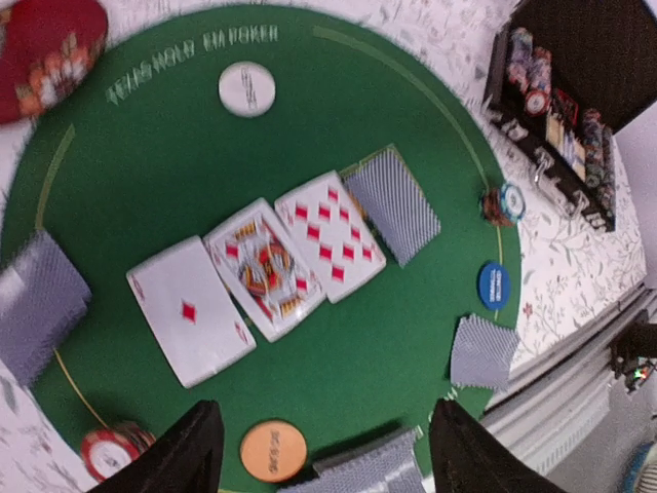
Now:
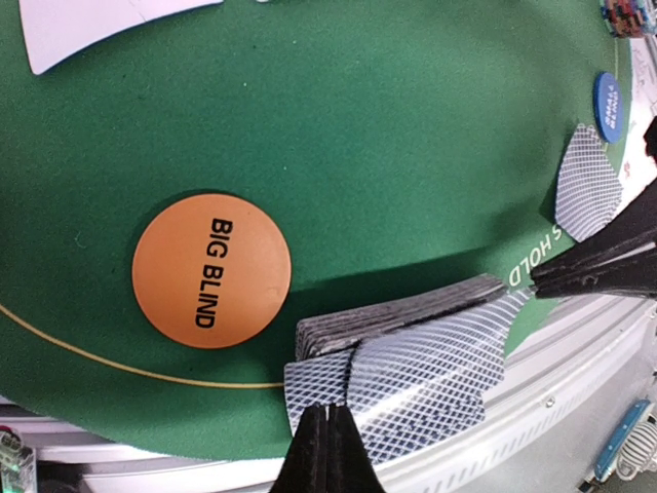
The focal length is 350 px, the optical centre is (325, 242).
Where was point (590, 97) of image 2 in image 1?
[476, 288]
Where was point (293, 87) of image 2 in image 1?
[292, 372]
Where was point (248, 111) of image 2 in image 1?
[276, 386]
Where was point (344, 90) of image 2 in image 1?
[314, 366]
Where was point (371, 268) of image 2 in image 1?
[342, 436]
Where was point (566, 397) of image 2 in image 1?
hidden
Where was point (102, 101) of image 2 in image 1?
[214, 391]
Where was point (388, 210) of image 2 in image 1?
[345, 410]
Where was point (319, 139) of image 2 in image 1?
[308, 390]
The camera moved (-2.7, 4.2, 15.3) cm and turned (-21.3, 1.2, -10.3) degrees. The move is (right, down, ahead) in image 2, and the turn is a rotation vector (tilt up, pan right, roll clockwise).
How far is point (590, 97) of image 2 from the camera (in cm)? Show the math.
Same point in image 1: (476, 288)
Lens distortion: too large to triangulate
Estimated depth ≈ 16.0 cm
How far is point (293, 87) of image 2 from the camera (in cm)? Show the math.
Same point in image 1: (292, 372)
Lens distortion: too large to triangulate
Estimated depth ≈ 9.9 cm
